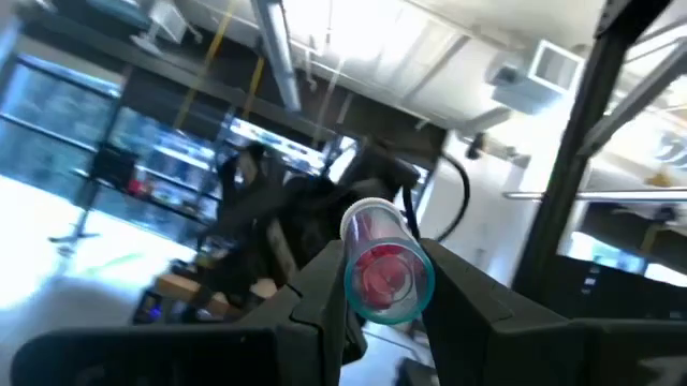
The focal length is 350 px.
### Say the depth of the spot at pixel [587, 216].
4.65 meters

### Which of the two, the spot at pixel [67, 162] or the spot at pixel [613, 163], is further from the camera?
The spot at pixel [67, 162]

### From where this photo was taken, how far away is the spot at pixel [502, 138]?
4.29 meters

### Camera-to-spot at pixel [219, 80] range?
4.24 meters

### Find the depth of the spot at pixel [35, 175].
3.91 meters

